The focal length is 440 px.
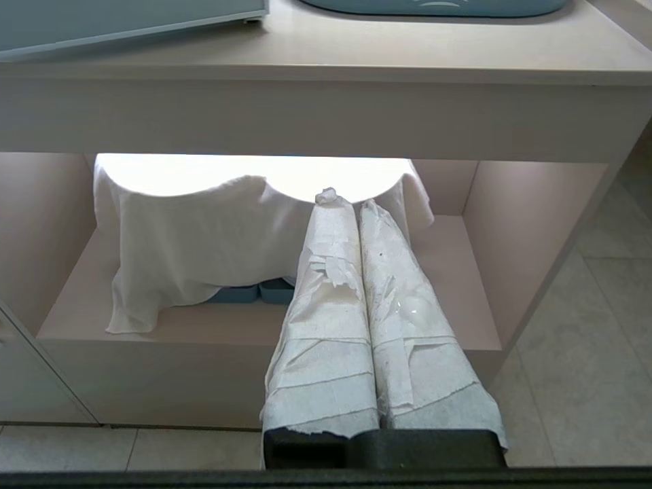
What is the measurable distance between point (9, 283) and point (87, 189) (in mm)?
279

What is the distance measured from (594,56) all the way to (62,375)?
97.6cm

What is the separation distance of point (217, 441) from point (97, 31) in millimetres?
905

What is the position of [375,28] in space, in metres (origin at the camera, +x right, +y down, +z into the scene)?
(0.051, -0.225, 0.460)

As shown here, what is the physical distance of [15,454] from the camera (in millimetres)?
994

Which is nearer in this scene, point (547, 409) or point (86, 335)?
point (86, 335)

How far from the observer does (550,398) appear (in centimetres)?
112.3

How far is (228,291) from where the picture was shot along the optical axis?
786 millimetres

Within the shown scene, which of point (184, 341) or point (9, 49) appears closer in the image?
point (9, 49)

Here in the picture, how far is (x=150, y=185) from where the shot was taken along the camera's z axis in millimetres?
664

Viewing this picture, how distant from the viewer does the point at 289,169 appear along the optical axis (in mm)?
671

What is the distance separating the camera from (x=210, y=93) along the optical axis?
1.370 feet

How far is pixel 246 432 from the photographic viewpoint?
1.04 meters

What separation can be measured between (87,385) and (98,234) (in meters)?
0.31

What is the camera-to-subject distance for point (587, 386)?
3.775ft

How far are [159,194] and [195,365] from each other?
334mm

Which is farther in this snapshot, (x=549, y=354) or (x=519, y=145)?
(x=549, y=354)

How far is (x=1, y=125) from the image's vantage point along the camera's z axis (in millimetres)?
444

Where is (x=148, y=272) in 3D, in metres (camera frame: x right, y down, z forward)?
(-0.298, 0.047, 0.733)

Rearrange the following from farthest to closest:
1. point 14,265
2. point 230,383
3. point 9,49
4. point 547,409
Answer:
point 547,409 → point 230,383 → point 14,265 → point 9,49

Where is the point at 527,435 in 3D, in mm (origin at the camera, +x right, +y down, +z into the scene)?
(482, 456, 1060)

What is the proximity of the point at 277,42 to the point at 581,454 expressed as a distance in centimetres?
112.1

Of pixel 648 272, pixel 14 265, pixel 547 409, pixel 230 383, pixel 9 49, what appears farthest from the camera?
pixel 648 272
